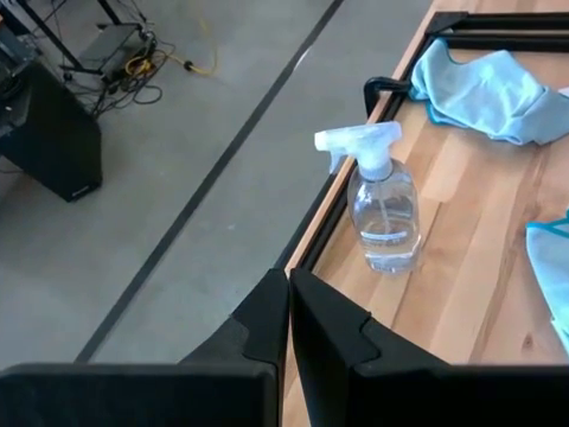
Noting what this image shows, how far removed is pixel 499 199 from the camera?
56.1cm

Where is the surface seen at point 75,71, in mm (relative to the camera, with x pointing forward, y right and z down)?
(3019, -1721, -1166)

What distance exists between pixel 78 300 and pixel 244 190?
1012 millimetres

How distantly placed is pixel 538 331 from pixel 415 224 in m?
0.184

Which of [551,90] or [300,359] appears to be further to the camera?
[551,90]

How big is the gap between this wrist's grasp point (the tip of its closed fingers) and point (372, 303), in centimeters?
45.5

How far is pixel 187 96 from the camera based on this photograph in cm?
248.7

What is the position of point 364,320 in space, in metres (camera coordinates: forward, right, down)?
(0.074, 0.015, 0.020)

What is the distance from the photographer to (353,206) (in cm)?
44.7

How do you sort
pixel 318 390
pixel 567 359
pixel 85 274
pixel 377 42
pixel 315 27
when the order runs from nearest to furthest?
pixel 318 390 < pixel 567 359 < pixel 85 274 < pixel 377 42 < pixel 315 27

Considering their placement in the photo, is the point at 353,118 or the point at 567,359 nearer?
the point at 567,359

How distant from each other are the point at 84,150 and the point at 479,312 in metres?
2.359

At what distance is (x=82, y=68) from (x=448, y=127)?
10.164 ft

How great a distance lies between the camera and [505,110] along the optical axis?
59.3cm

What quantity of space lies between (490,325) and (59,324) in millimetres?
1956

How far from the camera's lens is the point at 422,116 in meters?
0.680

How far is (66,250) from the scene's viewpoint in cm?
207.5

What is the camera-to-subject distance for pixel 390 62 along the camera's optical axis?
6.824ft

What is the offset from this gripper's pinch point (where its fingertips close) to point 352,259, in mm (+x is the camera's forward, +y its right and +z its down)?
(470, 99, 48)

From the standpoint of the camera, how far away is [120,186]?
2.223m

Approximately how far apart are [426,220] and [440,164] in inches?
4.01

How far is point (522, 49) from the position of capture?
0.685m

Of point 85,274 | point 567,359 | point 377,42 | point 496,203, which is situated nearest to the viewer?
point 567,359

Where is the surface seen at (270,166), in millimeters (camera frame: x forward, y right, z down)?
(1931, -73, -234)

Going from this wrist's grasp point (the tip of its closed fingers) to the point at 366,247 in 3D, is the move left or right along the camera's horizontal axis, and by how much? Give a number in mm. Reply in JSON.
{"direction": "right", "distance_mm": 103}

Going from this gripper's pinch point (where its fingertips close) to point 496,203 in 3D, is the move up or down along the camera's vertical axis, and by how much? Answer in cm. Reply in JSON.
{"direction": "up", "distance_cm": 3.4}

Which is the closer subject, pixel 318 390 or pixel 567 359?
pixel 318 390
